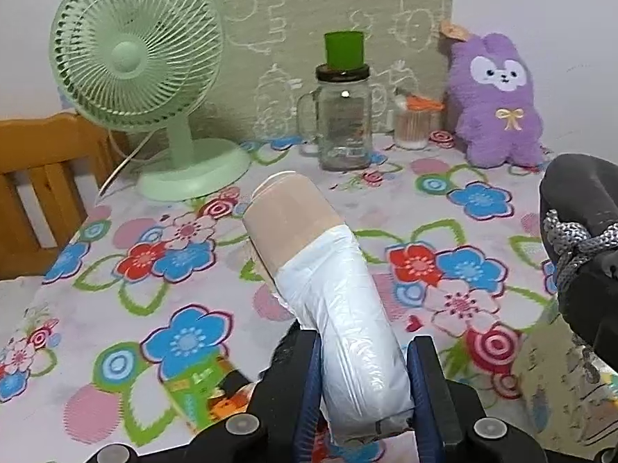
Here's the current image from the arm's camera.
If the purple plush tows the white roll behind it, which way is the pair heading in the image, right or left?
right
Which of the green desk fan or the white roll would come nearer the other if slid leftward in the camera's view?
the white roll
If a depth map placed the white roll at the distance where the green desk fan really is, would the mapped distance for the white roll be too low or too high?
too high
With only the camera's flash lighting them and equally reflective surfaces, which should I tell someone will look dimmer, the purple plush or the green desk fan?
the purple plush
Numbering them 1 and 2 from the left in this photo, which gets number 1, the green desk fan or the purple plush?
the green desk fan
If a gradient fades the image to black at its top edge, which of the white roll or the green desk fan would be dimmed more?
the green desk fan
